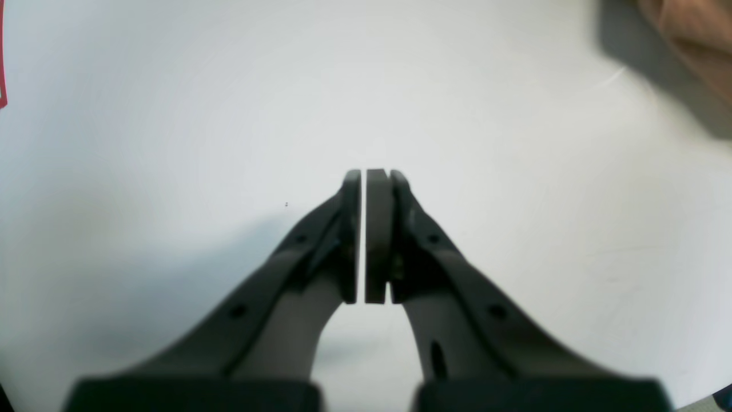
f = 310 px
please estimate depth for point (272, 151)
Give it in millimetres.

211 millimetres.

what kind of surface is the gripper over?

a plain white surface

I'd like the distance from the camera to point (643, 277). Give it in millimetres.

171 millimetres.

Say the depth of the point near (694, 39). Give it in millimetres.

145 millimetres.

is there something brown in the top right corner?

yes, there is

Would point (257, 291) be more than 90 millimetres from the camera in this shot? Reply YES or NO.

NO.

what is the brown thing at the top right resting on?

the white tabletop

